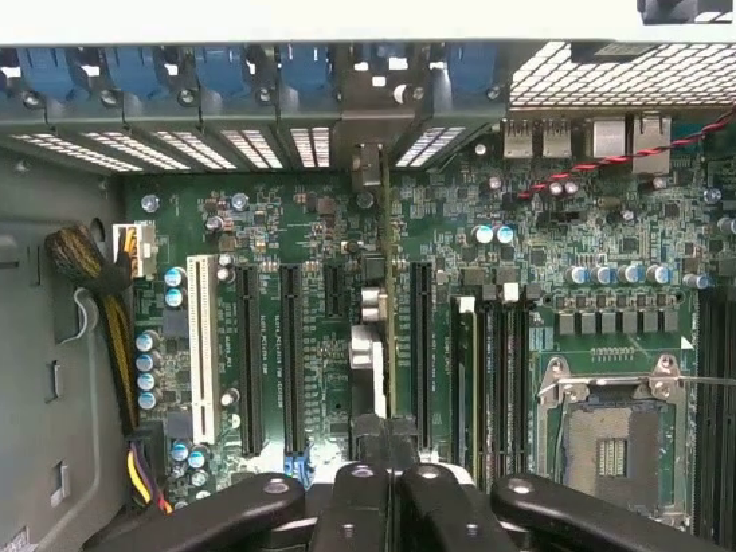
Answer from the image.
Input: Give the depth of the spot at pixel x=329, y=16 relative to the camera. Give it in centimeters.
Output: 9.8 cm
Input: Need depth of the spot at pixel x=497, y=55 from the camera. Give it in centimeters.
Output: 13.0 cm
Input: How much distance separates the camera from the bare CPU socket at x=613, y=439 in centimeters?
Output: 26.5 cm
Input: Distance from the spot at pixel x=497, y=55 to the bare CPU socket at x=613, y=439 in centimeters?
Output: 21.2 cm
